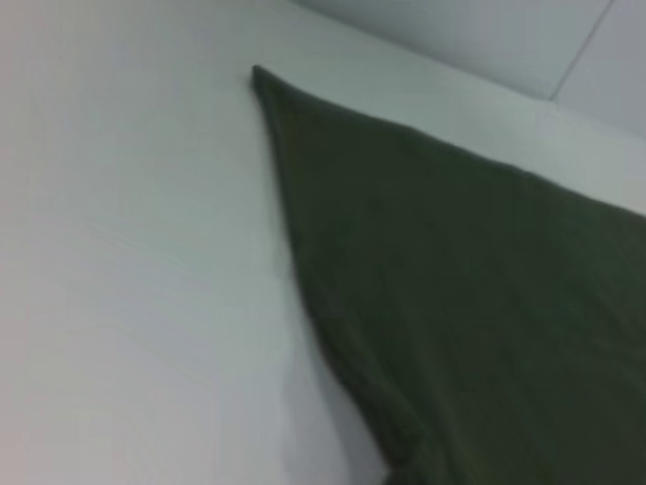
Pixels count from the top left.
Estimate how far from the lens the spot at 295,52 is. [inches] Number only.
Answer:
28.4
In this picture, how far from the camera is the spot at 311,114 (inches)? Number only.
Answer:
23.1
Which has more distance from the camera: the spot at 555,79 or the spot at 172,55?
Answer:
spot at 555,79
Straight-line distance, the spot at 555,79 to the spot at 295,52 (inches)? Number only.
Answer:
16.5
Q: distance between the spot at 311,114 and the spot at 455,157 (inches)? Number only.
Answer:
5.2
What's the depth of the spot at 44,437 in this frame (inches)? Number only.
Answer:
9.6
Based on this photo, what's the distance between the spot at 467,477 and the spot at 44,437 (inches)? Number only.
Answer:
6.2
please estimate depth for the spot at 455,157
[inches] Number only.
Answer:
25.7
